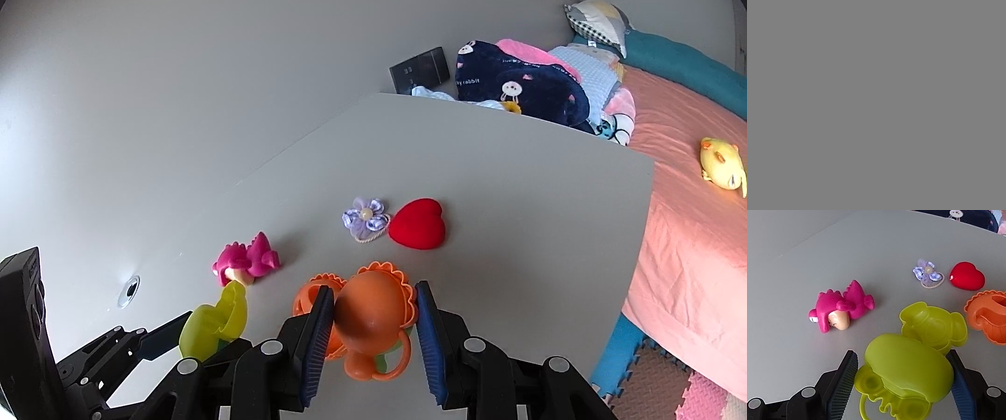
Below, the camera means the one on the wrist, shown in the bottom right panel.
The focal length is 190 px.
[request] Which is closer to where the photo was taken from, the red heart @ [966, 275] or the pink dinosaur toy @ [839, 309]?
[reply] the pink dinosaur toy
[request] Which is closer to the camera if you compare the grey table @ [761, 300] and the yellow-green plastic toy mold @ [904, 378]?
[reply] the yellow-green plastic toy mold
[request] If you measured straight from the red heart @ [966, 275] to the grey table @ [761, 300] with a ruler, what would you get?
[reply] 0.291 metres
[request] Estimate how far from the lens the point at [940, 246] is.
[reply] 0.309 metres
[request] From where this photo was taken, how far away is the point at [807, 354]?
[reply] 0.188 metres
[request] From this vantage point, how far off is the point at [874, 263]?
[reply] 0.284 metres
